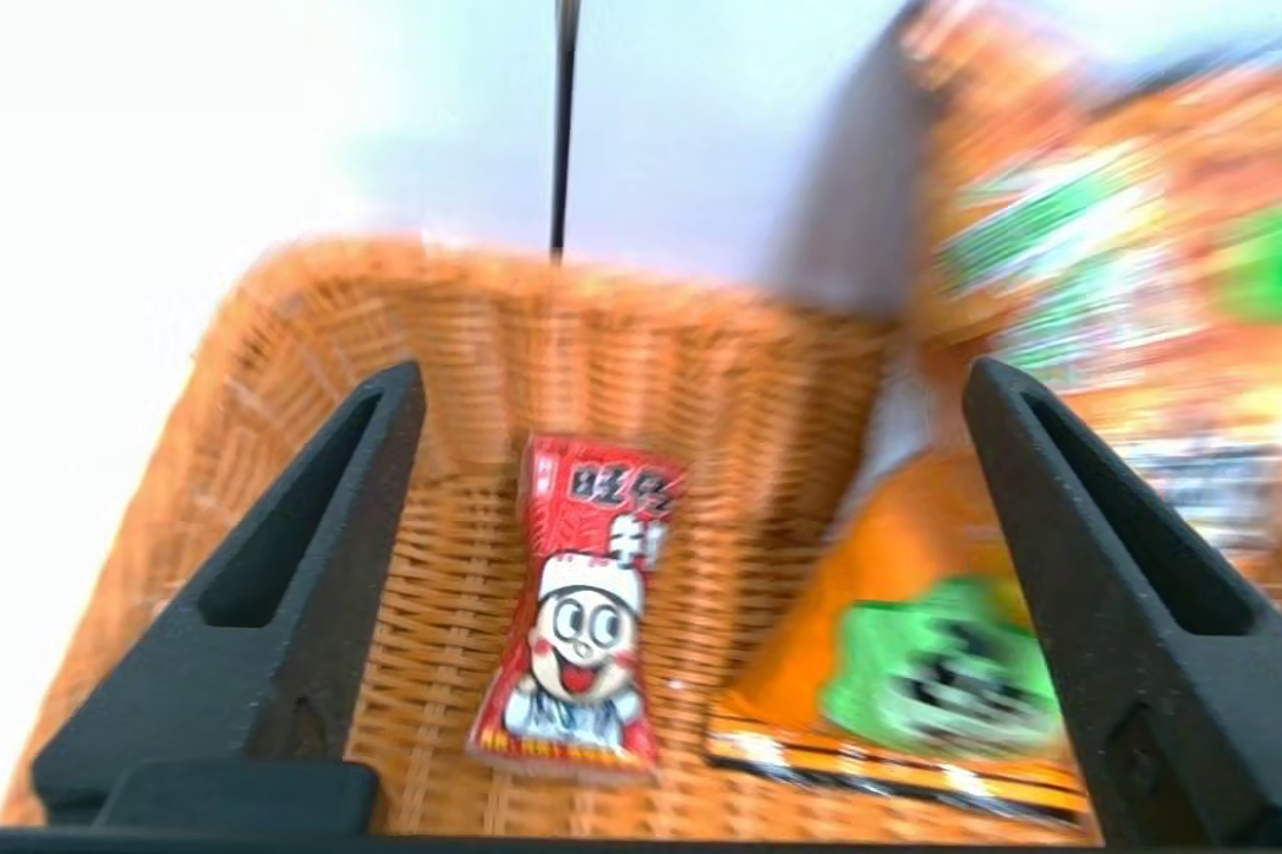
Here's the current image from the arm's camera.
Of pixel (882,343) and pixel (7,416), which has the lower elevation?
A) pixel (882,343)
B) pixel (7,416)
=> B
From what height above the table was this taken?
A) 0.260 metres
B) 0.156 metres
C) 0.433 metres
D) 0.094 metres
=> A
